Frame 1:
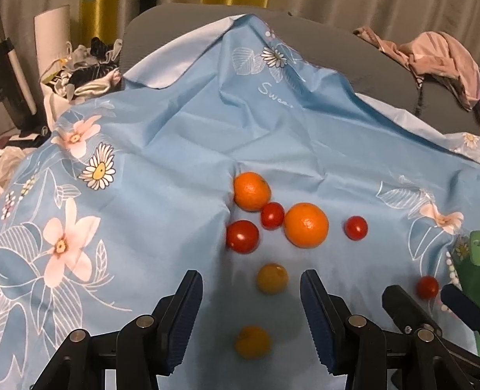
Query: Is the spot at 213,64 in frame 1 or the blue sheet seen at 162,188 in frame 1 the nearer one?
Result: the blue sheet seen at 162,188 in frame 1
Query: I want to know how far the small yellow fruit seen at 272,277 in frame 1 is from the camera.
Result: 18.8 cm
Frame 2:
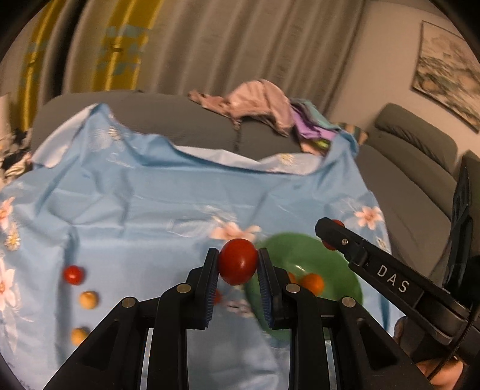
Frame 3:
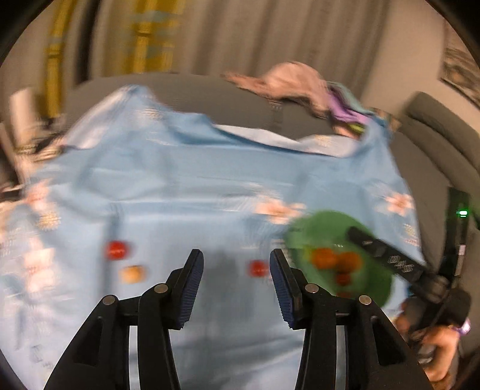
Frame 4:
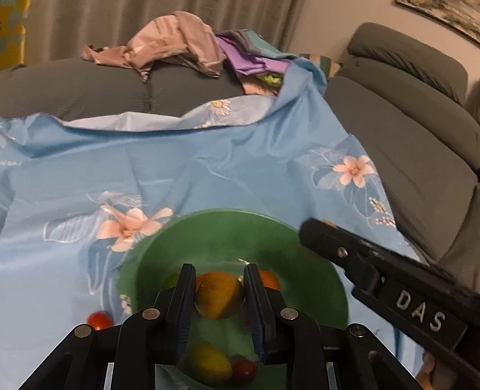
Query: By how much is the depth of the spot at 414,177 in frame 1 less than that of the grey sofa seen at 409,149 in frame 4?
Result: 21.9 cm
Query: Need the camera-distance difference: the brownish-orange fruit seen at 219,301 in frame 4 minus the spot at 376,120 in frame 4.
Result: -52.4 cm
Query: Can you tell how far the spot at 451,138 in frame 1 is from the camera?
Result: 41.6 cm
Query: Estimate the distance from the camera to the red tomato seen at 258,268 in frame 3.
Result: 26.4 cm
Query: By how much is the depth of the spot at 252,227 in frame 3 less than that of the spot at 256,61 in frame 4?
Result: 22.1 cm
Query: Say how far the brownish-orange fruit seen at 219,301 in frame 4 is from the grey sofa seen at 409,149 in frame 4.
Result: 74.5 cm
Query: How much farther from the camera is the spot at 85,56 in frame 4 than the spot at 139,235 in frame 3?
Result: 13.8 cm
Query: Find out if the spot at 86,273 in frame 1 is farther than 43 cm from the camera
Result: no
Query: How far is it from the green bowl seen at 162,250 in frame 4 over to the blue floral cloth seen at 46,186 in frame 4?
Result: 28.0 cm
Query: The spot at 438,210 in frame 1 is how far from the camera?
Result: 29.9 cm
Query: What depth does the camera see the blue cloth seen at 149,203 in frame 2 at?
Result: 36.6 cm
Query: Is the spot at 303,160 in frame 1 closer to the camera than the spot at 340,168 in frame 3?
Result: yes
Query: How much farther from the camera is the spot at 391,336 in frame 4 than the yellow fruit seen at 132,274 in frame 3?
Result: 4.2 cm
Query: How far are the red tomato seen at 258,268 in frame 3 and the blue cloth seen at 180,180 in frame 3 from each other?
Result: 24.4 cm
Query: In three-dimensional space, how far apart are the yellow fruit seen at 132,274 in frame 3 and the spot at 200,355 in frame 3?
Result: 14.1 cm
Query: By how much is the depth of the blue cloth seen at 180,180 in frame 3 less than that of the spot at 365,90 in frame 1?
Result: 8.1 cm
